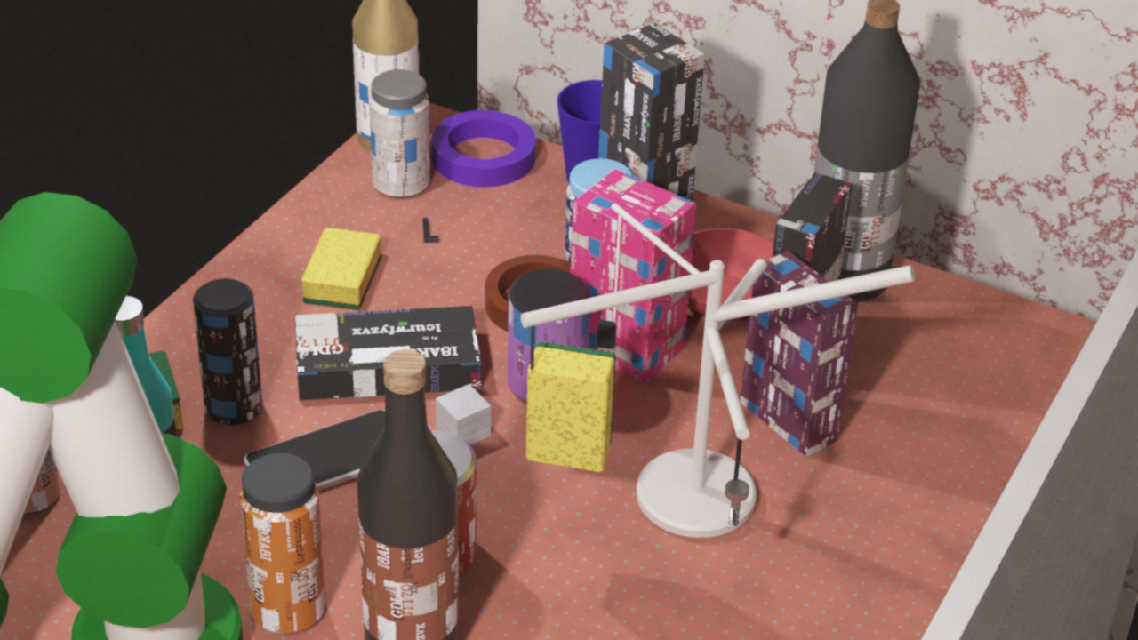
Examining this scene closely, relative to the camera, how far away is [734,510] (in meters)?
1.646

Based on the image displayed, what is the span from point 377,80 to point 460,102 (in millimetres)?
1673

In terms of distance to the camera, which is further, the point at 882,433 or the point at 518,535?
the point at 882,433

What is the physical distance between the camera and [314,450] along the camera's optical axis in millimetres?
1864

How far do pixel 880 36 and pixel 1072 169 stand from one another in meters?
0.392

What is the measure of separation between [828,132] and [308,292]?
0.522 m

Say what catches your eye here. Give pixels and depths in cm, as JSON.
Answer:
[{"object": "plug", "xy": [606, 336], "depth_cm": 182.7}]

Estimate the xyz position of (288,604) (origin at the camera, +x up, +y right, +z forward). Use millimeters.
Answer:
(-228, -225, 1676)

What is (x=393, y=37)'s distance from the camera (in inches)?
84.82

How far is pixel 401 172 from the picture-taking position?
2.157 metres

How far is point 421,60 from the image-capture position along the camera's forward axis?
3902mm

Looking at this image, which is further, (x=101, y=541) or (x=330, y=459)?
(x=330, y=459)

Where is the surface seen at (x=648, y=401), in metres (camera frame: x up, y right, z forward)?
(-0.076, 0.074, 1.942)

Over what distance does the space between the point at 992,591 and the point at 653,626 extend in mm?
433

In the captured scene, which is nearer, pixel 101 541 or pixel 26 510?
pixel 101 541

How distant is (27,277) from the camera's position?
1398 mm

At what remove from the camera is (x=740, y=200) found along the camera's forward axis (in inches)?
95.98

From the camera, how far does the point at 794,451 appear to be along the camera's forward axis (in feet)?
6.215
